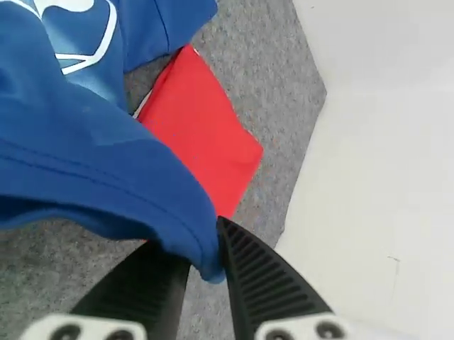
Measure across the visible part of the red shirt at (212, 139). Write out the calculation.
Actual size ≈ 14.0 cm
Endpoints: (158, 75), (249, 182)
Size in the image = sqrt((249 - 158)^2 + (182 - 75)^2) = 140 px
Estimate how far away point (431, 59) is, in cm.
52.1
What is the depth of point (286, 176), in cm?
55.2
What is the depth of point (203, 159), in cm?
29.3
